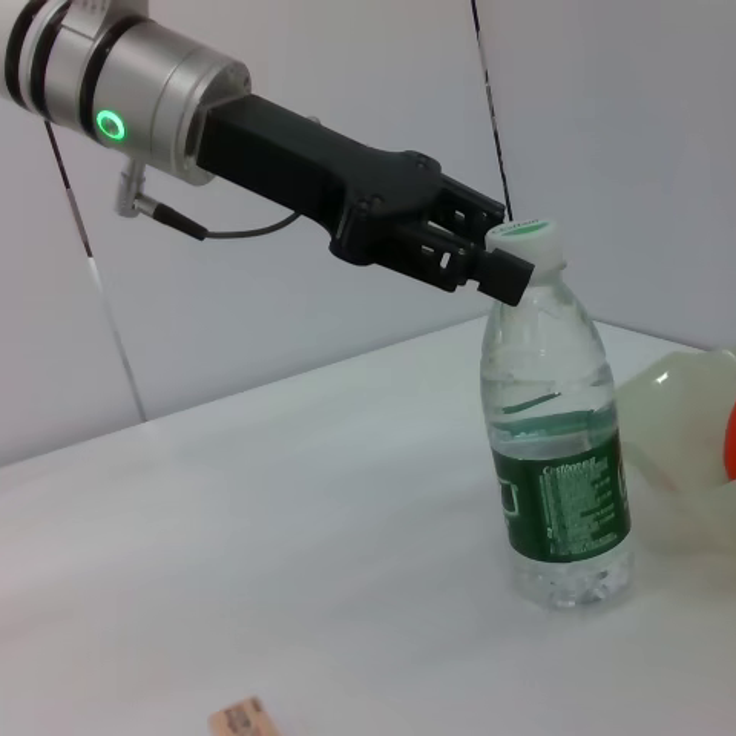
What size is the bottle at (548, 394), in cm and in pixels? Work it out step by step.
Actual span ≈ 18.5 cm
Edge pixels: (527, 221), (574, 606)
Span in pixels = √((574 − 527)² + (606 − 221)²) = 388 px
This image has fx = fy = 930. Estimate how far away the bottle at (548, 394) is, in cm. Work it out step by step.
Distance = focal length × actual span / span in pixels = 930 × 18.5 / 388 = 44.3 cm
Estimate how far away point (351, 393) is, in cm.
81.8
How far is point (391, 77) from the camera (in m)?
0.886
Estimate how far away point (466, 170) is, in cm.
94.1
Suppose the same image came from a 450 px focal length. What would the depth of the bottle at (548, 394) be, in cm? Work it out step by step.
Distance = focal length × actual span / span in pixels = 450 × 18.5 / 388 = 21.5 cm
